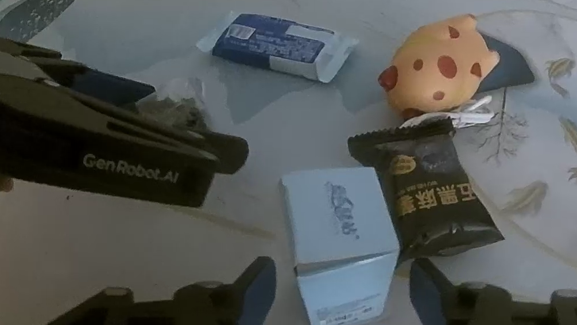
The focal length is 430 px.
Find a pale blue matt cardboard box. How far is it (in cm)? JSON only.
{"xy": [343, 236], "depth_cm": 10.7}
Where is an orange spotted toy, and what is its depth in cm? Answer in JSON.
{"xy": [439, 68], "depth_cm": 20.8}
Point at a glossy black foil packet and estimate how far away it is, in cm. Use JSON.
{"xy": [439, 215], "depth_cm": 17.7}
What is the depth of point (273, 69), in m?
0.268
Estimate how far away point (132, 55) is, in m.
0.286
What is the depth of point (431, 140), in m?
0.201
